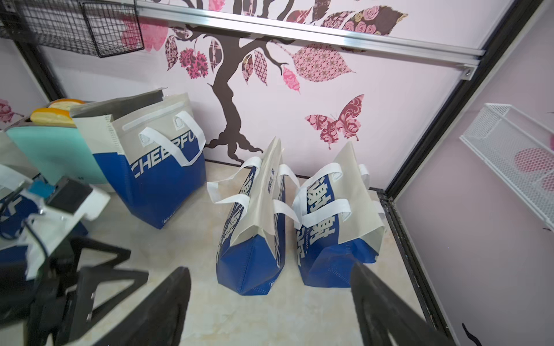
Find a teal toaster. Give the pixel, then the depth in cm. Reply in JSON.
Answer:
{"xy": [54, 152], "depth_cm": 47.6}

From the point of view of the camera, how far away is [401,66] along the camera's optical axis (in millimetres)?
508

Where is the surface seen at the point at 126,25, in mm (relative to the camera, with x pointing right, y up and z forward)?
(-370, 337, 499)

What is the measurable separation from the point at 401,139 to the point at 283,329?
601mm

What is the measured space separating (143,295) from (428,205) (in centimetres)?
76.6

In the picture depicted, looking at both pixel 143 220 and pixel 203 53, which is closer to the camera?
pixel 143 220

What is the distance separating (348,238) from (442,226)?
1.296 feet

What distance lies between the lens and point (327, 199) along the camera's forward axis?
0.425 m

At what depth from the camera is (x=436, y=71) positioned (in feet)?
1.662

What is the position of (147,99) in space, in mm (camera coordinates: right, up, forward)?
(-281, 142, 444)

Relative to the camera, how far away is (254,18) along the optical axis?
0.466 meters

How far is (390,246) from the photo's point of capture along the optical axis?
54.2 centimetres

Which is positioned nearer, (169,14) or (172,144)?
(172,144)

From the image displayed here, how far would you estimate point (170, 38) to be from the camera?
1.750ft

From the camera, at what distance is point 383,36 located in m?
0.456

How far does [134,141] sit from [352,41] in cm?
53.4

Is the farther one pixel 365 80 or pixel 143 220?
pixel 365 80

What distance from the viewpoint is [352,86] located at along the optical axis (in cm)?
55.2
